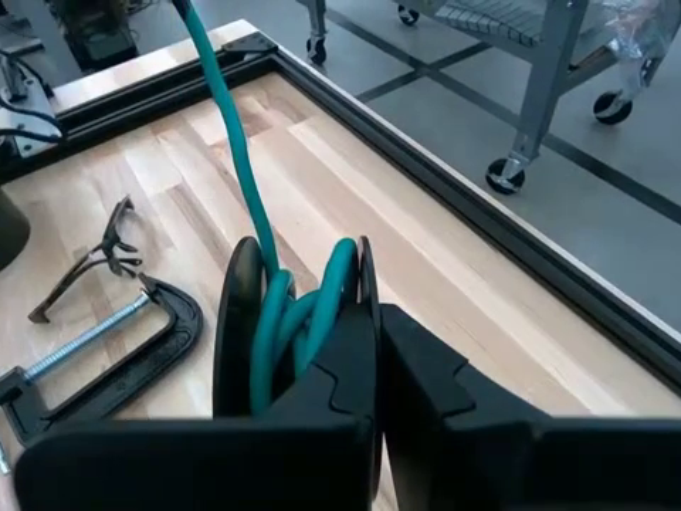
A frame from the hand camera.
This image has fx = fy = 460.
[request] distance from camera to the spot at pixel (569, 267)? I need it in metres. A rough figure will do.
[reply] 0.36 metres
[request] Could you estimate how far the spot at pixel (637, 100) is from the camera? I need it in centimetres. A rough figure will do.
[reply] 182 centimetres
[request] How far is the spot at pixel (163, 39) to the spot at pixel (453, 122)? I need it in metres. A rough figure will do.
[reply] 1.79 metres
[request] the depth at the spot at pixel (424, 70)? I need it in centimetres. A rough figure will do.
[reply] 210 centimetres
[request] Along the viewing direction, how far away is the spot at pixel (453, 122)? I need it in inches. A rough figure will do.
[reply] 72 inches
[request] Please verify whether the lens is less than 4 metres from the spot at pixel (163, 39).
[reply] yes
